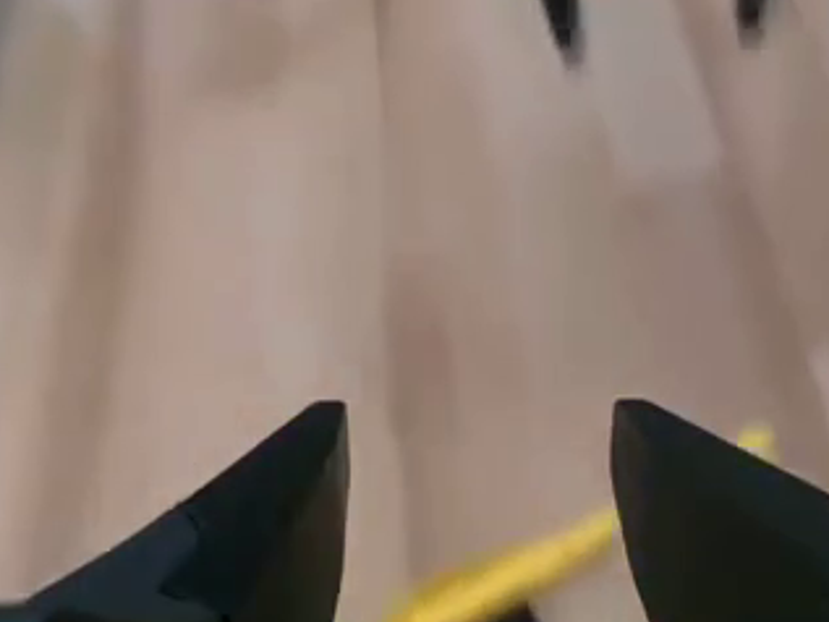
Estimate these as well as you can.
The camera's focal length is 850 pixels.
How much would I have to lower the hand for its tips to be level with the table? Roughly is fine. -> 168 mm.
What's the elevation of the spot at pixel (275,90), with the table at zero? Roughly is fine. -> 0 mm.
